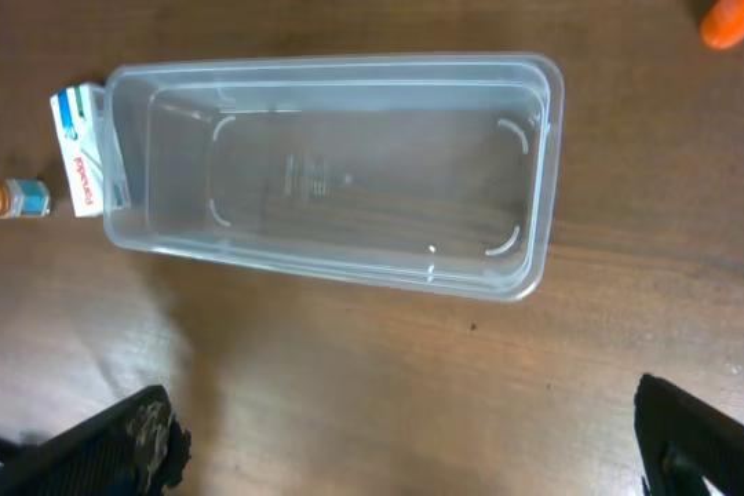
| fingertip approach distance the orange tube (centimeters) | 23.2 |
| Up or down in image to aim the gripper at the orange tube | up |
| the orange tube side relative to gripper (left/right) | right |
